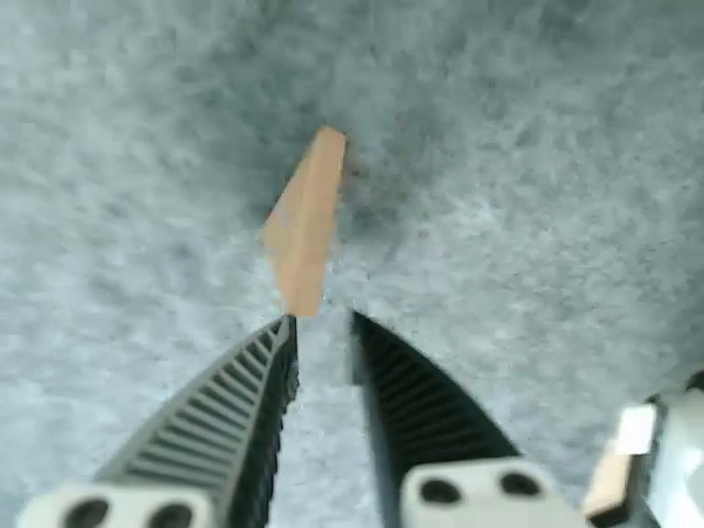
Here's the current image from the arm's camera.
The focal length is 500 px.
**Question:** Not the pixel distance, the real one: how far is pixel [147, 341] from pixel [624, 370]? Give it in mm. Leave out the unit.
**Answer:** 155

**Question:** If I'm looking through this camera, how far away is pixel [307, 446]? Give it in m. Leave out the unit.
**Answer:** 0.183

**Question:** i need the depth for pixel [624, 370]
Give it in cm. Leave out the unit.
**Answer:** 16.0

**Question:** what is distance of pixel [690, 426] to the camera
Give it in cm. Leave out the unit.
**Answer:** 15.5

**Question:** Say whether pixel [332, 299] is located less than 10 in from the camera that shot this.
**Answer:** Yes

